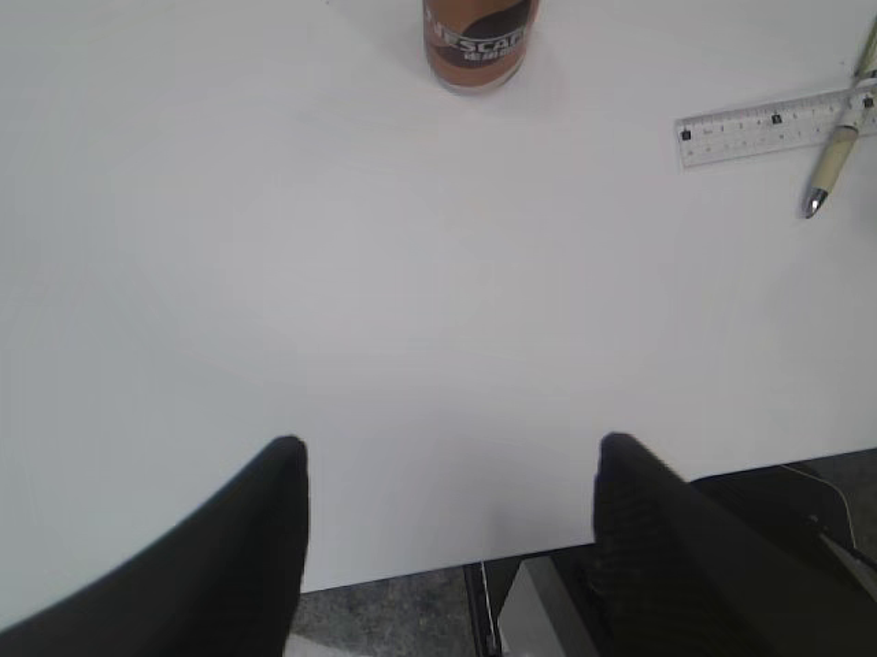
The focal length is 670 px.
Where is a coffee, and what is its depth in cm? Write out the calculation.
Position in the image: (476, 41)
Opposite edges: (425, 47), (526, 47)
Span in pixels = 526 - 425 = 101 px
Real span: about 5.3 cm
Depth = focal length * real span / span in pixels = 670 * 5.3 / 101 = 35.2 cm
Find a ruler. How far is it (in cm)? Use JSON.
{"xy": [768, 129], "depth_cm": 38.8}
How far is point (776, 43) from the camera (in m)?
0.393
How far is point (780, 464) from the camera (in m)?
0.377
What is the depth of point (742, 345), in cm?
38.0
